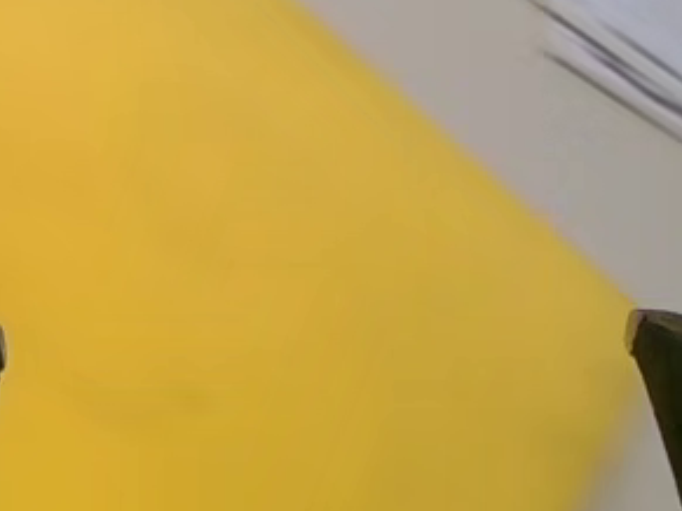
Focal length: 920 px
The point at (x=568, y=26) sits 0.624 metres from the camera.
As far as I can tell, the point at (x=573, y=104) is 0.560 metres from the camera.
Relative to the camera, the point at (x=490, y=198) sits at a depth of 0.450 metres.
